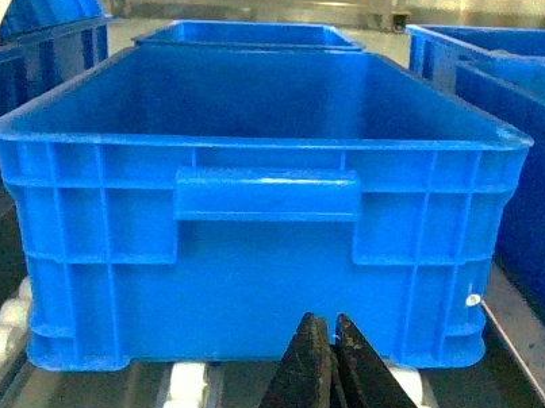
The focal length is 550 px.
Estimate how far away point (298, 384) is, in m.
0.08
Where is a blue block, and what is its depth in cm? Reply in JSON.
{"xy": [250, 189], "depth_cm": 29.5}
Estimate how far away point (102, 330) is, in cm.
34.7
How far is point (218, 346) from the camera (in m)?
0.36
